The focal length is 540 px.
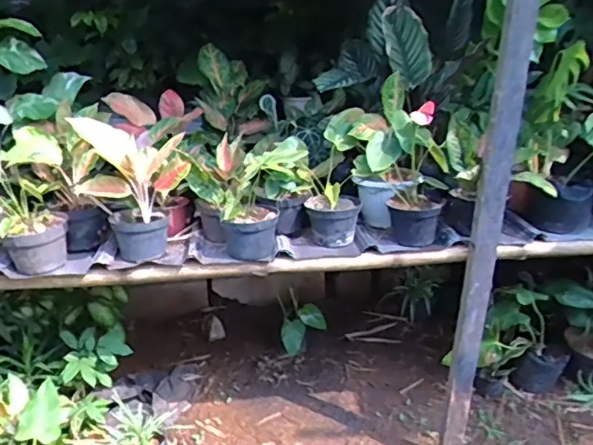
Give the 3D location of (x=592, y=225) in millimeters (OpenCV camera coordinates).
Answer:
(974, 11, 1779)

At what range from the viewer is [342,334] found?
9.301 feet

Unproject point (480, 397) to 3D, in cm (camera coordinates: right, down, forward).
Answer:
(79.3, 75.3, 233.5)

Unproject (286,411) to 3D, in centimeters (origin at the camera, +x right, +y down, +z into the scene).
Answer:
(-4.4, 79.2, 227.1)

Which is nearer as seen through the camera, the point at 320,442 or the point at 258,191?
the point at 258,191

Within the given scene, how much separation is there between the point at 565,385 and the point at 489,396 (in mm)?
318

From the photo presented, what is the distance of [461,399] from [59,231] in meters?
1.45

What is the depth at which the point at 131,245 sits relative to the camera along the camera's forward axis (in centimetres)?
163.7

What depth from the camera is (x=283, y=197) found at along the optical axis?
172.4cm

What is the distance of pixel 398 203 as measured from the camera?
5.592 feet

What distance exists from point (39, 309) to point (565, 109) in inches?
82.41

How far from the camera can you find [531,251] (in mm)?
1753

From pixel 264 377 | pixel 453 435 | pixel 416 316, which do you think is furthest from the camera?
pixel 416 316

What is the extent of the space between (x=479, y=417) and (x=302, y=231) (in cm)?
117.8

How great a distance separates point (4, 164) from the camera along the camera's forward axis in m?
1.60

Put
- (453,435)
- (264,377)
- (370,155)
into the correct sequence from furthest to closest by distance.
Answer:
1. (264,377)
2. (453,435)
3. (370,155)

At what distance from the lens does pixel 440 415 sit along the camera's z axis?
2.21 meters

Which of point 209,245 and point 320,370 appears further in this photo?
point 320,370

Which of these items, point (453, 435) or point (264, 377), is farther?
point (264, 377)

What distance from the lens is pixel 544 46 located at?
64.28 inches

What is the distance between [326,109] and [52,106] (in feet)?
3.40

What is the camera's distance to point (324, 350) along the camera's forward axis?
2683 millimetres

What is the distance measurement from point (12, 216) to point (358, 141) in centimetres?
106.1
